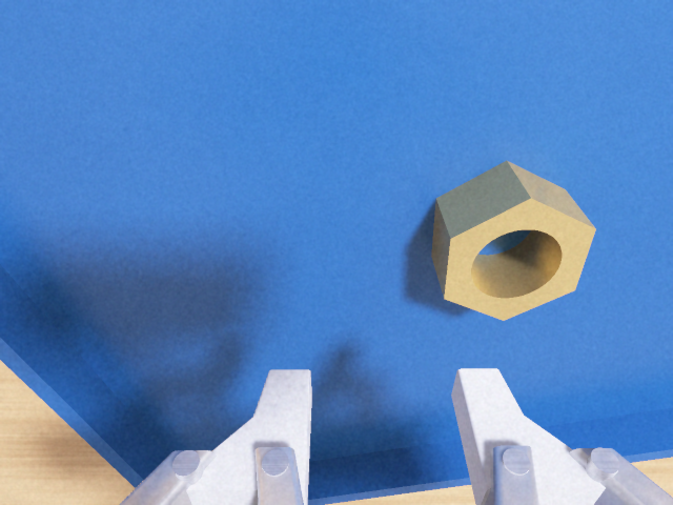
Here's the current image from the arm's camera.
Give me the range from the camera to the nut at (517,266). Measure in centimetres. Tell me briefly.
The nut at (517,266) appears at a camera distance of 15.0cm.
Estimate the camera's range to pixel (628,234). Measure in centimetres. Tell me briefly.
From the viewpoint of this photo, pixel (628,234) is 15.4cm away.
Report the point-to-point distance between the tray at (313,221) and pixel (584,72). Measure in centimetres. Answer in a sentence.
The estimated distance from pixel (584,72) to the tray at (313,221) is 8.3cm.
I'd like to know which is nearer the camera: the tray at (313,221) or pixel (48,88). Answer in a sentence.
Looking at the tray at (313,221) and pixel (48,88), what sits nearer the lens is pixel (48,88).
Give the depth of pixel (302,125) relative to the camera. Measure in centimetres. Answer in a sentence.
The distance between the camera and pixel (302,125) comes out to 12.8cm.
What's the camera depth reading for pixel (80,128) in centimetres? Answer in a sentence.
From where the picture was taken, pixel (80,128) is about 12.7cm away.
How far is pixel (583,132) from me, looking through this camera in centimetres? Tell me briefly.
In this image, the depth of pixel (583,132) is roughly 13.2cm.
